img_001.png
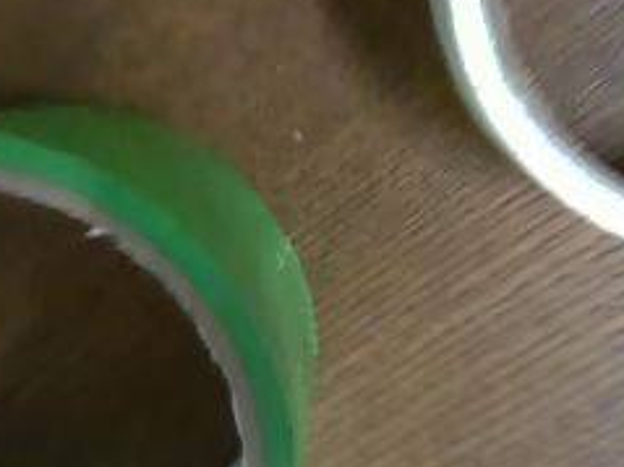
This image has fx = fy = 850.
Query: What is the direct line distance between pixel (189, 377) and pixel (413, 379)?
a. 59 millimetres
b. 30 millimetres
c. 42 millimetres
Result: c
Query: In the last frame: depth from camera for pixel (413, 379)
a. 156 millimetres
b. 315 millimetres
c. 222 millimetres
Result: a
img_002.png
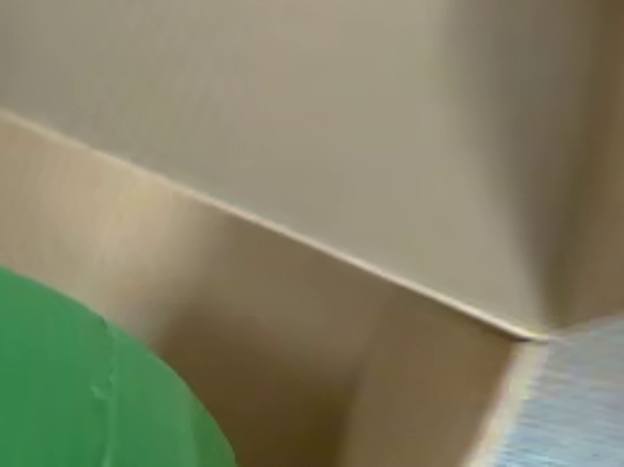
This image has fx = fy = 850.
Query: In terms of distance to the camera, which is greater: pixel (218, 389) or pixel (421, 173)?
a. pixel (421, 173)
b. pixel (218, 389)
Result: b
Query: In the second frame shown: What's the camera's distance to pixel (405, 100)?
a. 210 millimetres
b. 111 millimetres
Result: a
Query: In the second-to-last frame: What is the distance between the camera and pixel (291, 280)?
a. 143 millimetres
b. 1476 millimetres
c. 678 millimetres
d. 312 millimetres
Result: a
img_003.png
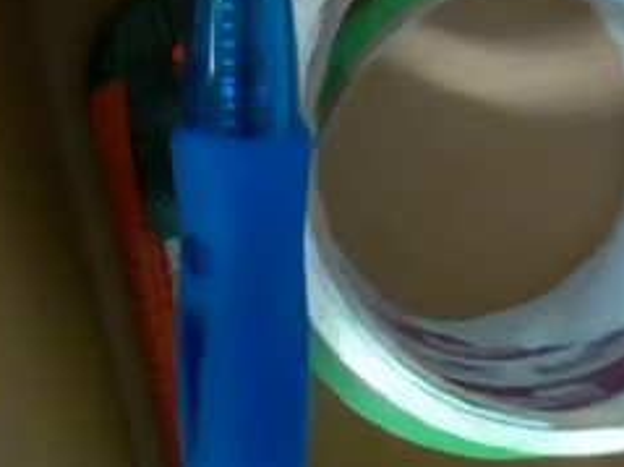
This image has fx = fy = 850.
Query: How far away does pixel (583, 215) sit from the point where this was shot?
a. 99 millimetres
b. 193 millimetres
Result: b
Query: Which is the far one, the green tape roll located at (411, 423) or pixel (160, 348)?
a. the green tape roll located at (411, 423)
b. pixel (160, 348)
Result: b
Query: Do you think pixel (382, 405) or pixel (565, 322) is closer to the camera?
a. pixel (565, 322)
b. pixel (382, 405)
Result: b
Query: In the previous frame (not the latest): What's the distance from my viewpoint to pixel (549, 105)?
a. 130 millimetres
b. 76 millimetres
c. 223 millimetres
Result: c
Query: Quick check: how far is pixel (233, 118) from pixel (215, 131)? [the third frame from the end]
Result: 4 millimetres.
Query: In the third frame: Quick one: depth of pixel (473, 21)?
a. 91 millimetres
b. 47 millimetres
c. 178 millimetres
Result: c
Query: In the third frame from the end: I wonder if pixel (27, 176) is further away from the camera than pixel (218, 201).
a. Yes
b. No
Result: b
